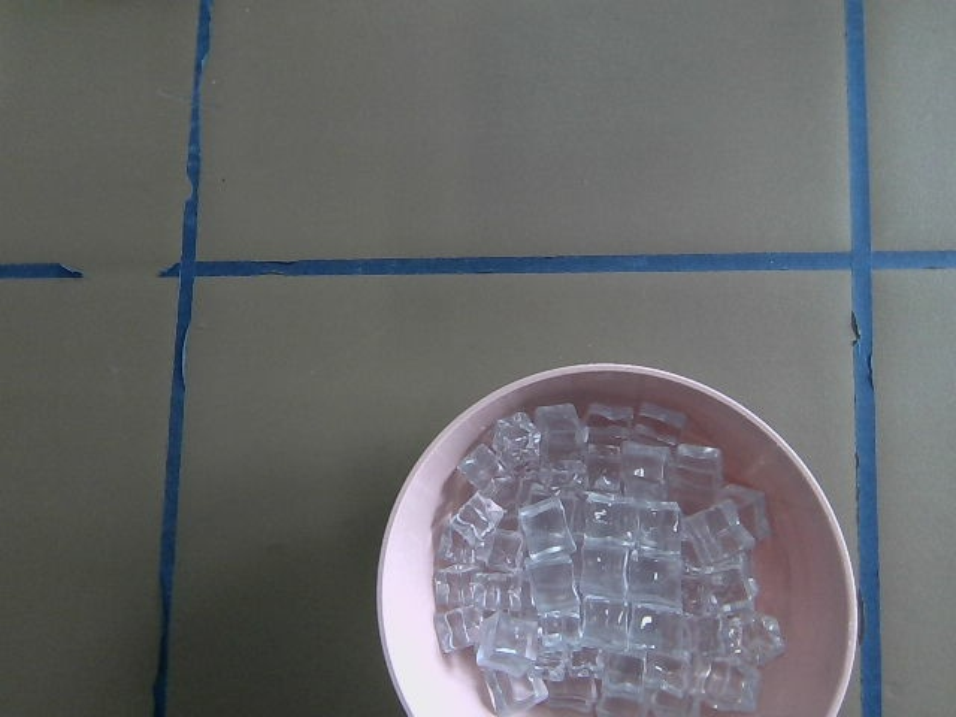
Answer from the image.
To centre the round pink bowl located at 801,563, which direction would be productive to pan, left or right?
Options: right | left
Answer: right
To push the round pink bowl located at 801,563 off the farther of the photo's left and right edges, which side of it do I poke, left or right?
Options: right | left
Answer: right
